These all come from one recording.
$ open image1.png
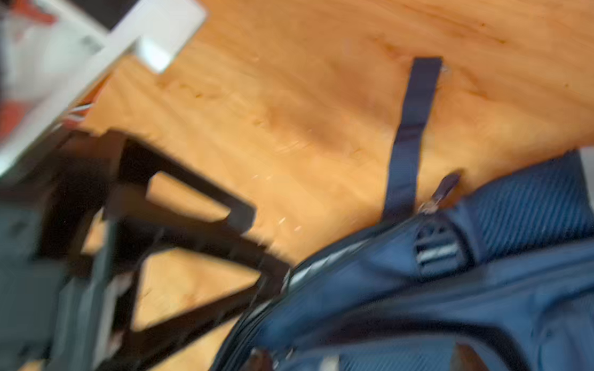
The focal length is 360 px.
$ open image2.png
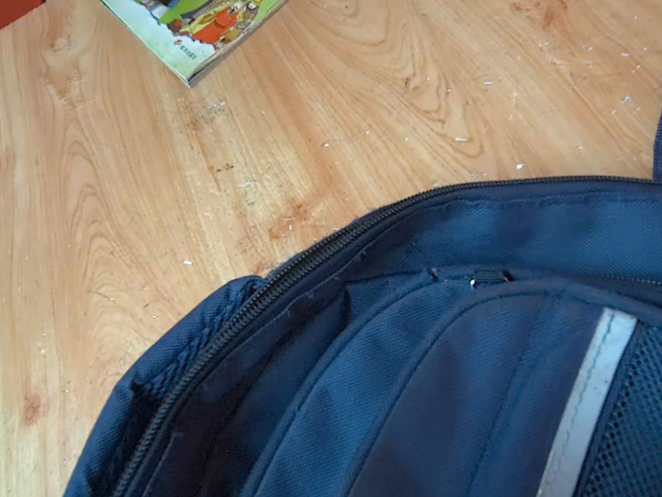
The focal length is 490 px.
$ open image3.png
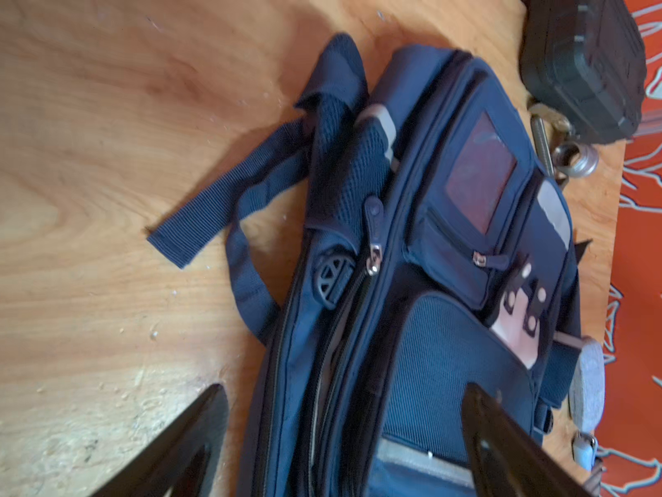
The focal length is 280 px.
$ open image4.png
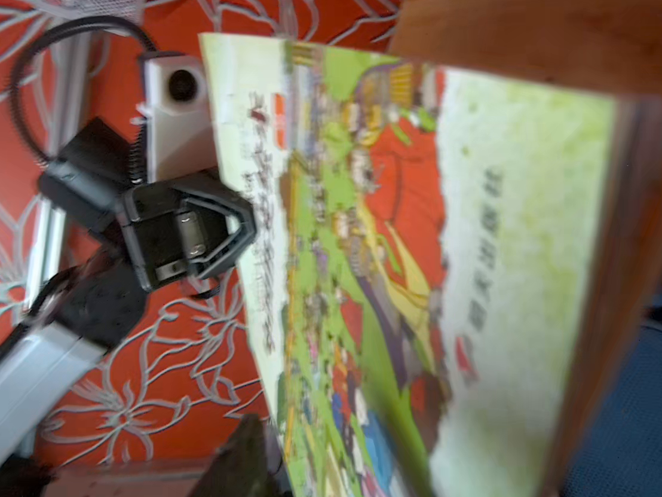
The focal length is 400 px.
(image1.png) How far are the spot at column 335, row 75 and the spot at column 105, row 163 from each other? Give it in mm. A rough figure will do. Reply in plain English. The distance of the spot at column 335, row 75 from the spot at column 105, row 163 is about 220 mm.
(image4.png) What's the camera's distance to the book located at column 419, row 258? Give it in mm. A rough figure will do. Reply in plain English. The book located at column 419, row 258 lies at roughly 68 mm from the camera.
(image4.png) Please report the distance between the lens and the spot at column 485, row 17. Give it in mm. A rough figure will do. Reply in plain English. From the lens, the spot at column 485, row 17 is about 408 mm away.
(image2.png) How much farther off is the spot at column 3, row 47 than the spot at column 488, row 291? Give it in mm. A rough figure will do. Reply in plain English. Behind the spot at column 488, row 291, at a greater camera distance, sits the spot at column 3, row 47, by 258 mm.
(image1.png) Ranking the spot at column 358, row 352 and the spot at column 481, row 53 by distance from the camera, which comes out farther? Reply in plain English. In terms of distance to the camera, between the spot at column 358, row 352 and the spot at column 481, row 53 the larger belongs to the spot at column 481, row 53.
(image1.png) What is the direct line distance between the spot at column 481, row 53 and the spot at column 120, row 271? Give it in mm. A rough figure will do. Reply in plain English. A straight line from the spot at column 481, row 53 to the spot at column 120, row 271 would be 269 mm long.
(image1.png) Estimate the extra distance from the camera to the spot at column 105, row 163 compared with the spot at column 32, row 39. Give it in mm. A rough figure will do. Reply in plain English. The distance from the camera to the spot at column 105, row 163 exceeds that to the spot at column 32, row 39 by 25 mm.
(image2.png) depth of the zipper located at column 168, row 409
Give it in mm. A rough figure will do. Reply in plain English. The camera is separated from the zipper located at column 168, row 409 by 147 mm.
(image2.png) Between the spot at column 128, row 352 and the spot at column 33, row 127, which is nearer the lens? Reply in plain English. When the spot at column 33, row 127 and the spot at column 128, row 352 are compared by distance to the camera, the closer is the spot at column 128, row 352.
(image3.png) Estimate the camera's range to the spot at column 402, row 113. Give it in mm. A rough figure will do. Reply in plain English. Along the camera's viewing axis, the spot at column 402, row 113 is 188 mm out.
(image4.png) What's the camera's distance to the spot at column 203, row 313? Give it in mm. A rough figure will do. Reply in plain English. The depth at the spot at column 203, row 313 is 779 mm.
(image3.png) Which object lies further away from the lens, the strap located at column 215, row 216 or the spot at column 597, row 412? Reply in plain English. From the camera's viewpoint, the farther of the strap located at column 215, row 216 and the spot at column 597, row 412 is the spot at column 597, row 412.
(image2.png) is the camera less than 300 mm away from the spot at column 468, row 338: yes
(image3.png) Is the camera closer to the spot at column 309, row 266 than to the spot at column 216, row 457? no
